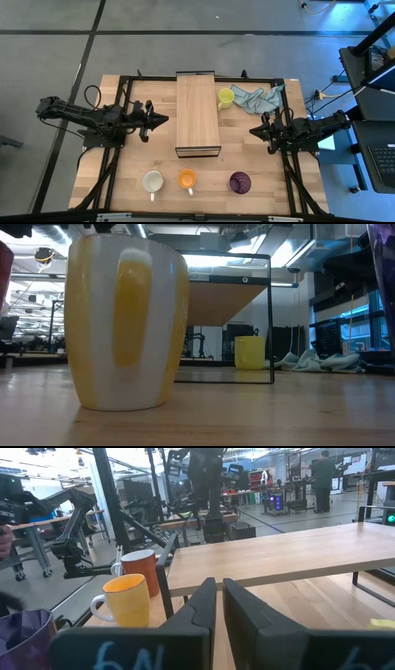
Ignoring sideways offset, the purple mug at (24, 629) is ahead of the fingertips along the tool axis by 9 cm.
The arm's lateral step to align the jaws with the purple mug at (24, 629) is 21 cm left.
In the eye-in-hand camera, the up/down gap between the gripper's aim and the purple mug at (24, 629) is 10 cm down.
